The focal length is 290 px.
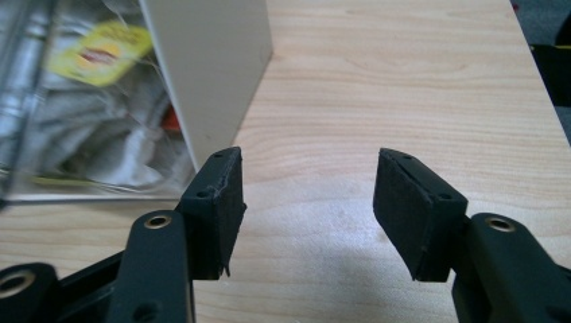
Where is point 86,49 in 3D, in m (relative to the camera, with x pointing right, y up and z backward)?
(-0.074, 0.042, -0.108)

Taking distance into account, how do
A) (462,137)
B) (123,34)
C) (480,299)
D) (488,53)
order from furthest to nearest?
1. (488,53)
2. (462,137)
3. (123,34)
4. (480,299)

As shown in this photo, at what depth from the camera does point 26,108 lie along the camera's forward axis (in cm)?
10.4

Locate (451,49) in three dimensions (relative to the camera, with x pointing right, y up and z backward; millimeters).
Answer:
(114, 77, -199)

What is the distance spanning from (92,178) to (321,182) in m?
0.104

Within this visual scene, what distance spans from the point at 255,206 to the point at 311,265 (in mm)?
40

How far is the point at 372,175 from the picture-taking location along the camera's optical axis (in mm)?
149

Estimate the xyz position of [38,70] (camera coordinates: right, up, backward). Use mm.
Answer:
(-89, 33, -105)

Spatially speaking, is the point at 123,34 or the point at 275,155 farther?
the point at 275,155

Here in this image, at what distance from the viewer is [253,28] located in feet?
0.579

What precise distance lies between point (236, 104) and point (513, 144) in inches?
5.89

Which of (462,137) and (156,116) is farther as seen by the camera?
(462,137)

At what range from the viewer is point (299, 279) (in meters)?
0.125

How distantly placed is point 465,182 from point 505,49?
116mm

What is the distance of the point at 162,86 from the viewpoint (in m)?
0.120

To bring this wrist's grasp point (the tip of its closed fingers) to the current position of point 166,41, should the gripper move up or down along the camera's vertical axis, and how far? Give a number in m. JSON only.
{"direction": "up", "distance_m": 0.049}

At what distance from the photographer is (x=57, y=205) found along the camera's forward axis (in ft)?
0.525

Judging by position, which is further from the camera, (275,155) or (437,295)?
(275,155)

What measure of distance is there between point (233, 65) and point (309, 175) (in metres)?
0.071

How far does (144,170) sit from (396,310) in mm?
117

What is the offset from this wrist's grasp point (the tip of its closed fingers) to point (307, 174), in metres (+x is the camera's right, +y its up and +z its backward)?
(0.003, 0.000, -0.042)

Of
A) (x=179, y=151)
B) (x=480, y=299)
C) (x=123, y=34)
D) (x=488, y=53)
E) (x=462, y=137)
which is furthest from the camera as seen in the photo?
(x=488, y=53)

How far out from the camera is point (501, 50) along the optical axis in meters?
0.194

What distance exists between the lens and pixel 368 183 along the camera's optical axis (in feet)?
0.484

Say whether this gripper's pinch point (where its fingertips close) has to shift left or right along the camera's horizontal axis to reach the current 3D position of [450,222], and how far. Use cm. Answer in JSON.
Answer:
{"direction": "right", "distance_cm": 3.2}

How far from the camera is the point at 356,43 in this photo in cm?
21.3

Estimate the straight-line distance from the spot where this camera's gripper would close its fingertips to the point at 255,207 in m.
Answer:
0.045
